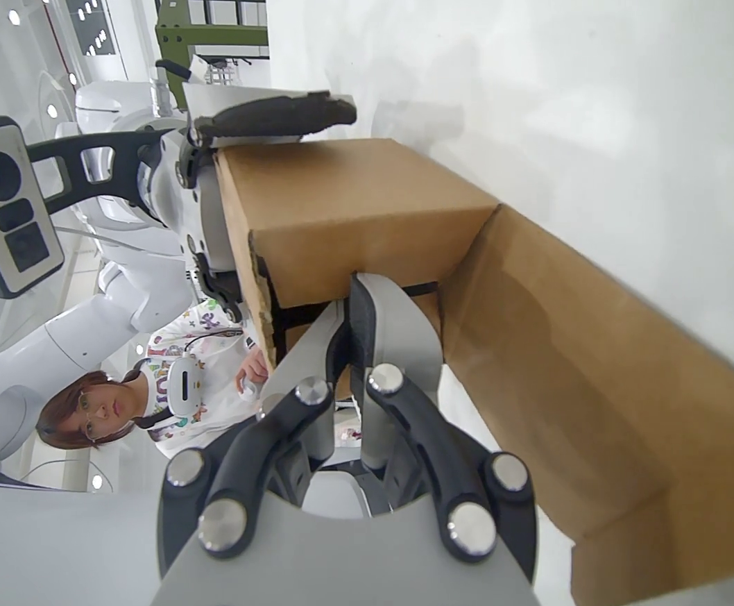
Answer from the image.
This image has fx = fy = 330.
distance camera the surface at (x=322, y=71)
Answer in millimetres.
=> 235 mm
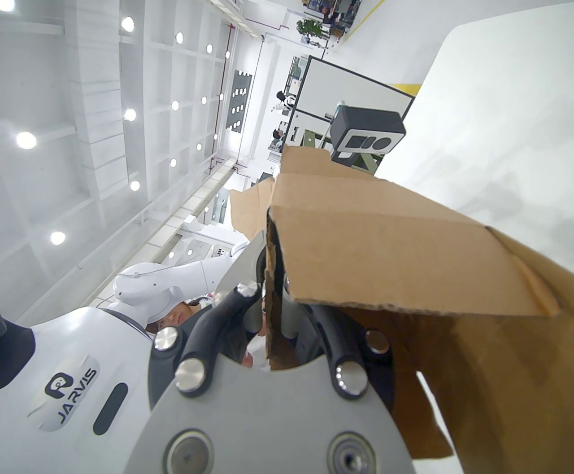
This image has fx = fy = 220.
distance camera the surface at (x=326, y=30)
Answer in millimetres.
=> 3747 mm
